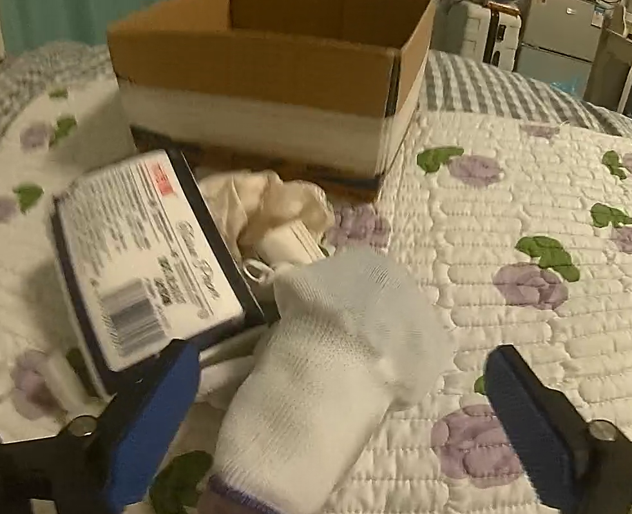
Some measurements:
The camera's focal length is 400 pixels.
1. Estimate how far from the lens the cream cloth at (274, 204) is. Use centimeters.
23.3 cm.
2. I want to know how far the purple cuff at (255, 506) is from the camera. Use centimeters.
10.3 cm.
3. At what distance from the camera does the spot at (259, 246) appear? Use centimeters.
21.6 cm.
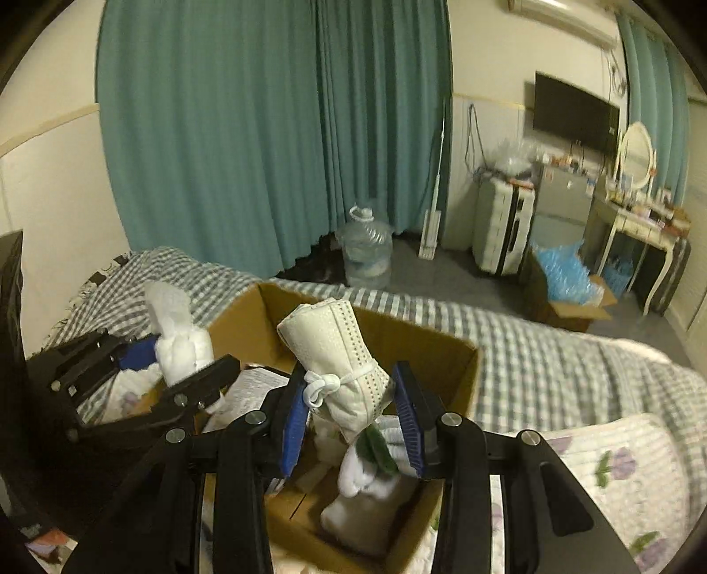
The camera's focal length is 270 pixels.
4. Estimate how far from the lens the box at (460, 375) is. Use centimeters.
21.7 cm.
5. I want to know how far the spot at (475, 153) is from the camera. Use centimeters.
152.1 cm.
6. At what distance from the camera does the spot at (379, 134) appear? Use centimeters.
166.9 cm.
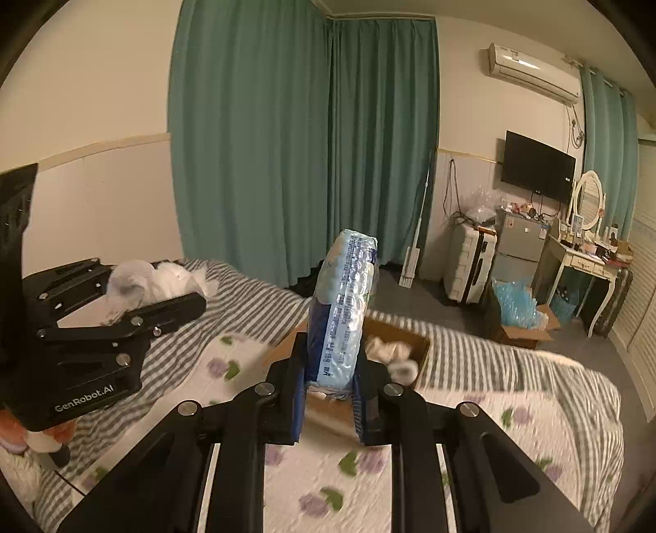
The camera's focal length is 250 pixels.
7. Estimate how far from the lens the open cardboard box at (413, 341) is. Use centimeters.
41.7 cm.
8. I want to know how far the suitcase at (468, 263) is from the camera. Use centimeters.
160.3 cm.
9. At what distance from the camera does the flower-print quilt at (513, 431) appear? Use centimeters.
29.8 cm.
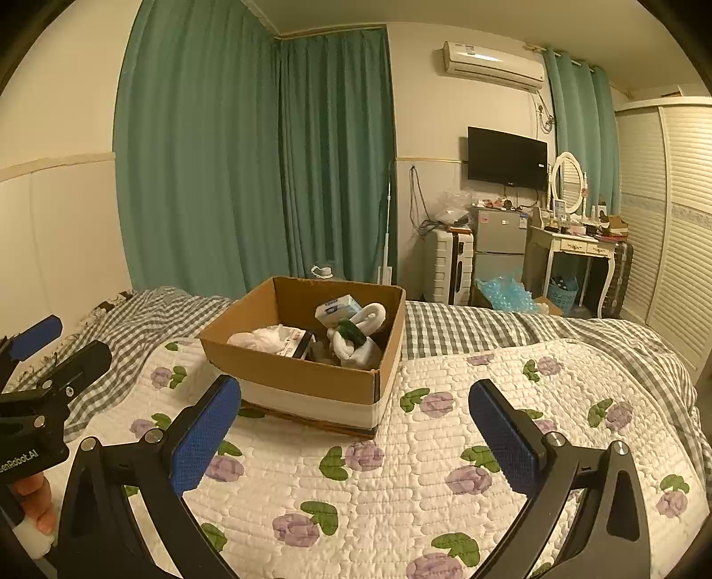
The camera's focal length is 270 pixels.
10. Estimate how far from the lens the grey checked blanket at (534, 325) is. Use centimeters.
46.5 cm.
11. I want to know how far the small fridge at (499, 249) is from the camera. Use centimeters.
166.4 cm.
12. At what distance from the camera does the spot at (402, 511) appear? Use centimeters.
20.6 cm.
